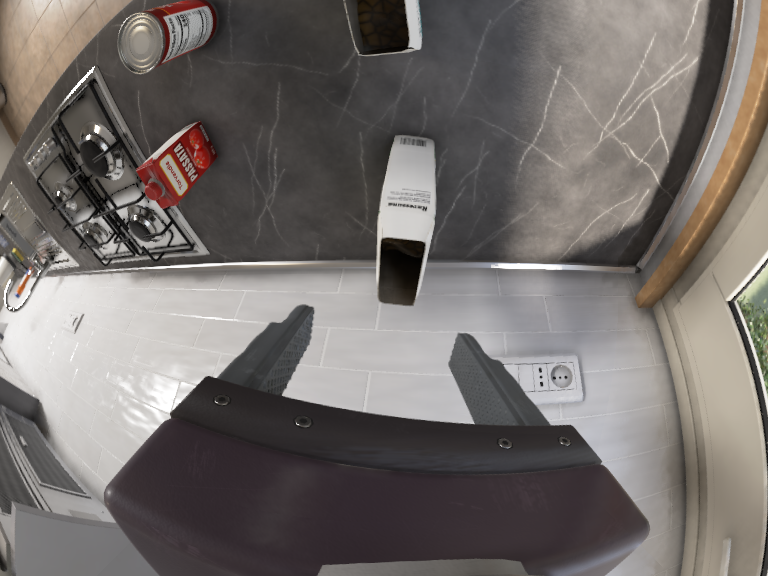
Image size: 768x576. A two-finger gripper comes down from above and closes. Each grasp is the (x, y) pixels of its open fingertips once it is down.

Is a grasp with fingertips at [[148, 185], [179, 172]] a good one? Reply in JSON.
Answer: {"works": true}

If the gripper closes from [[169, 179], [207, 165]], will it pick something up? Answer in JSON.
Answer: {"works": false, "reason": "finger_hits_object"}

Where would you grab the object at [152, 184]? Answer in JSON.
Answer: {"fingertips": [[146, 156], [181, 202]]}

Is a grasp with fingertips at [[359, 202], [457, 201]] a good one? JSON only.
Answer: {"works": false, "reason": "slips"}

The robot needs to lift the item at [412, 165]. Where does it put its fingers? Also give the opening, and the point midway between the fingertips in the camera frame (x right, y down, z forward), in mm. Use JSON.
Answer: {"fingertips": [[360, 211], [455, 217]], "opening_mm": 89, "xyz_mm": [22, -69, 271]}

